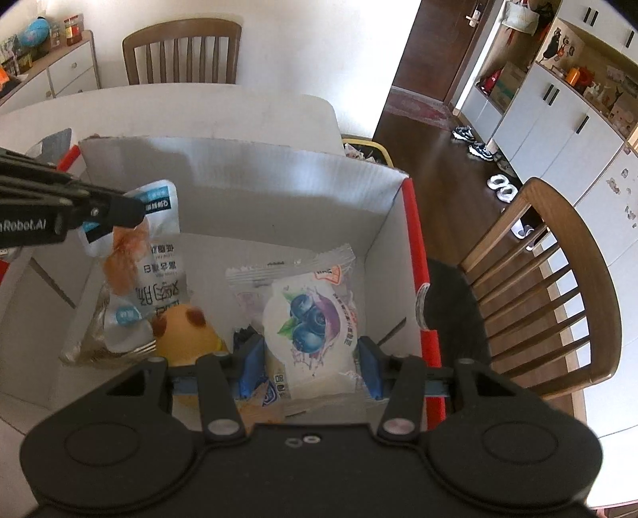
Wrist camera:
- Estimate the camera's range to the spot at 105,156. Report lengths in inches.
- around 7.5 inches
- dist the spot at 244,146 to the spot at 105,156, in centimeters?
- around 12.5 centimeters
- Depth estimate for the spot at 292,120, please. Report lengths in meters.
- around 0.416 meters
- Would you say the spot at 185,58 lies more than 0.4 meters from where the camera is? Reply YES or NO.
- YES
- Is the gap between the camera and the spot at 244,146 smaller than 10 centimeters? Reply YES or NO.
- NO
